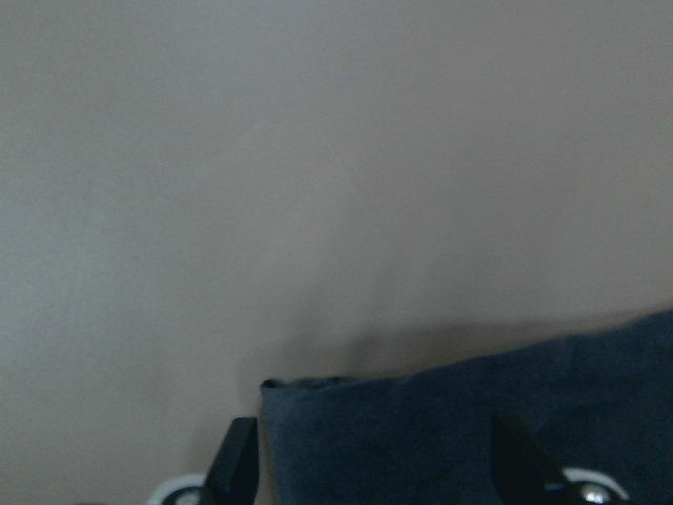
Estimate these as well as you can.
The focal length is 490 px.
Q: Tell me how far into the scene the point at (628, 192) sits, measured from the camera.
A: approx. 0.256 m
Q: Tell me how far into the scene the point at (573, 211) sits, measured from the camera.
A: approx. 0.240 m
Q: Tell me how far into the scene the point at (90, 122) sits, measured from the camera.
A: approx. 0.175 m
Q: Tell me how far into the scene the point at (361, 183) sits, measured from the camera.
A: approx. 0.201 m
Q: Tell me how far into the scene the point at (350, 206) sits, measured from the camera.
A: approx. 0.197 m
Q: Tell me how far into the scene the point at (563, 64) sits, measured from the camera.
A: approx. 0.261 m
